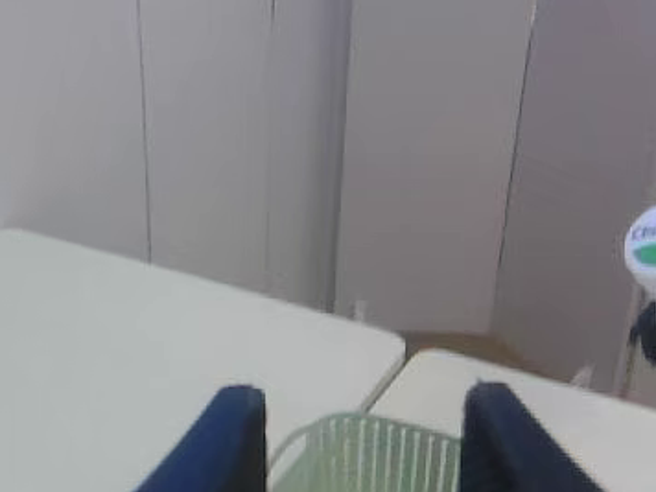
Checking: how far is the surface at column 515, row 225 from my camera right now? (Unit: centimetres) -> 197.9 centimetres
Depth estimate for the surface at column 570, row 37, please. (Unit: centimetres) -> 175.8 centimetres
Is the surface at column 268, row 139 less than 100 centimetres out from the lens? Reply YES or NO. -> NO
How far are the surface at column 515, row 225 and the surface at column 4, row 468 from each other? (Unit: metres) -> 1.399 metres
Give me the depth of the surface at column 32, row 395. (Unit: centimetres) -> 87.6 centimetres
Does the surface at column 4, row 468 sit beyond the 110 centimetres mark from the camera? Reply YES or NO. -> NO
